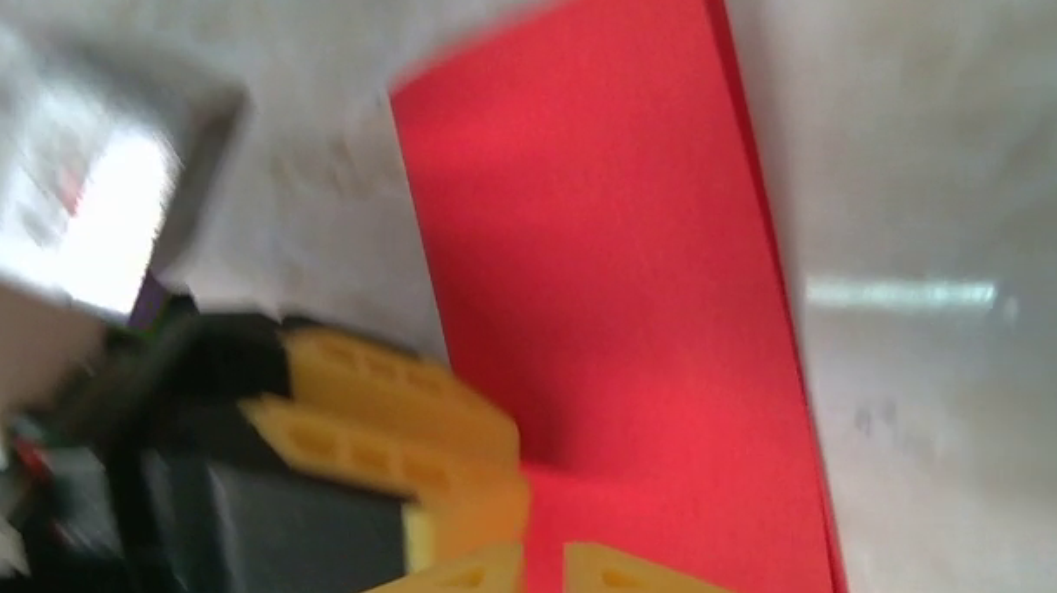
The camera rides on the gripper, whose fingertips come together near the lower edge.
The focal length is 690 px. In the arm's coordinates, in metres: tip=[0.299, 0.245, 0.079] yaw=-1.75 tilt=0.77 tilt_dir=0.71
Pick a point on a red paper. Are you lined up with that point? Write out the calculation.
Red paper: pixel (589, 203)
Going straight down, the gripper lands at: (729, 481)
Offset right in the image ~ -0.033 m
Offset up in the image ~ 0.062 m
Image right, in the arm's axes = (cos(yaw), sin(yaw)) = (cos(-1.75), sin(-1.75)) = (-0.178, -0.984)
Image up, in the arm's axes = (-sin(yaw), cos(yaw)) = (0.984, -0.178)
Move = offset right * image right + offset up * image up = -0.033 * (-0.178, -0.984) + 0.062 * (0.984, -0.178) = (0.067, 0.021) m
Goal = tip + move = (0.299, 0.245) + (0.067, 0.021) = (0.366, 0.266) m
Distance to move = sqrt(0.067**2 + 0.021**2) = 0.070 m
Lined up (within 0.02 m)? 0.070 >= 0.02, so no
